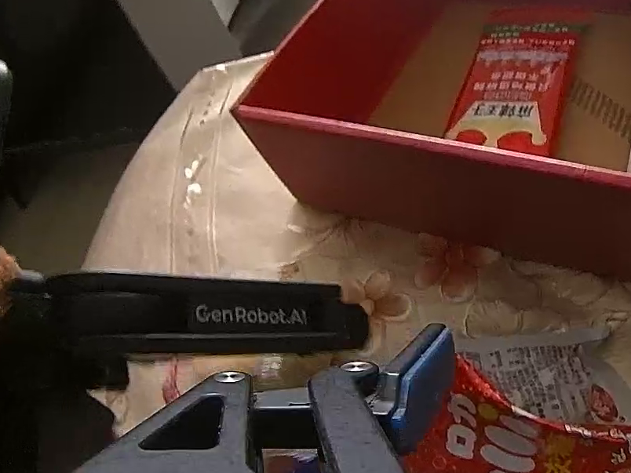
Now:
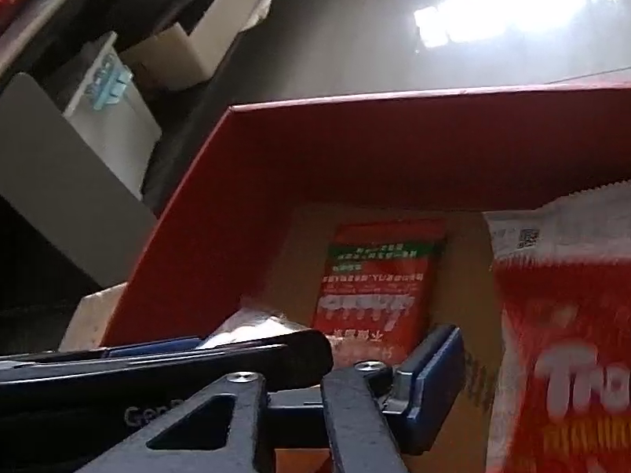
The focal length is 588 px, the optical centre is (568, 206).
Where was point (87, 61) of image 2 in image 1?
out of view
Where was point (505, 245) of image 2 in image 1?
out of view
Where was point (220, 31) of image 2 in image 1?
out of view
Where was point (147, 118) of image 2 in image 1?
out of view
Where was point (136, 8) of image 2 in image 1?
out of view
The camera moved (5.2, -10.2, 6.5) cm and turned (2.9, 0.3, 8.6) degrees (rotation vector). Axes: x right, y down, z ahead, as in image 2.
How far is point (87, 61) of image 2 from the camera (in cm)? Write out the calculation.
In image 1: out of view, so can't triangulate
Depth by eye: about 51.4 cm
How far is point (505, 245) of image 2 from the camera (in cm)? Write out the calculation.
In image 1: out of view, so can't triangulate
Depth by eye: about 23.2 cm
